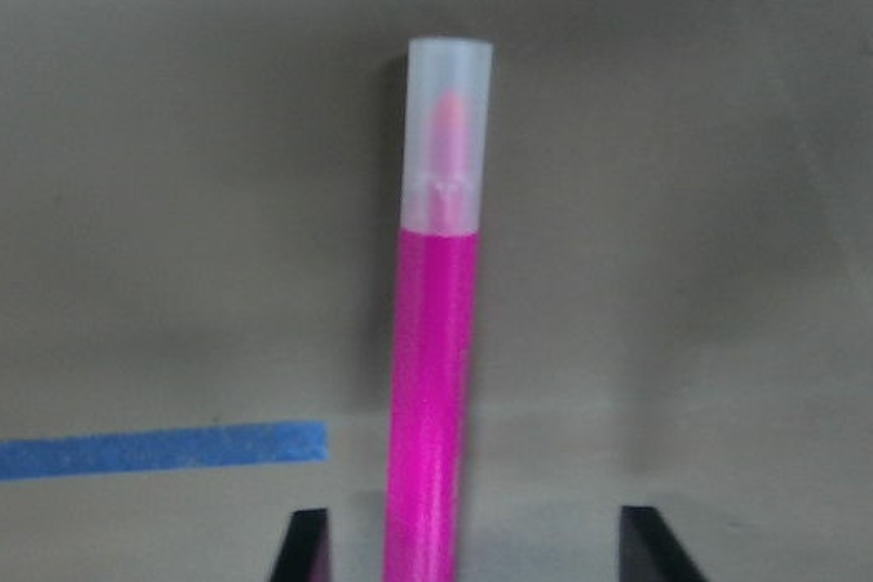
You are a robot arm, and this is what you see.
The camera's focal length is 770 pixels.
| hand move to the pen @ <447, 67> | left by 0.2 inches; up by 3.8 inches; back by 0.2 inches |
